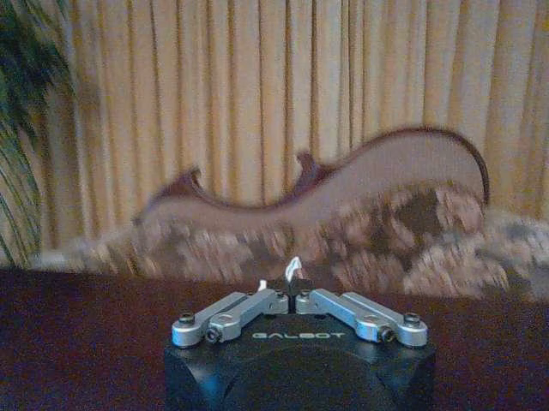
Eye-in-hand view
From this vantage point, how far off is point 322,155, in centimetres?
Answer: 204.5 cm, roughly.
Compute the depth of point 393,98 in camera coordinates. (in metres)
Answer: Somewhere near 1.989 m.
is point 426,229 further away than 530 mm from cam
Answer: yes
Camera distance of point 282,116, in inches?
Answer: About 81.7 in.
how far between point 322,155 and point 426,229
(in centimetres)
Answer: Around 94.0 cm.
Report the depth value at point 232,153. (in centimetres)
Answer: Roughly 217.5 cm from the viewpoint.
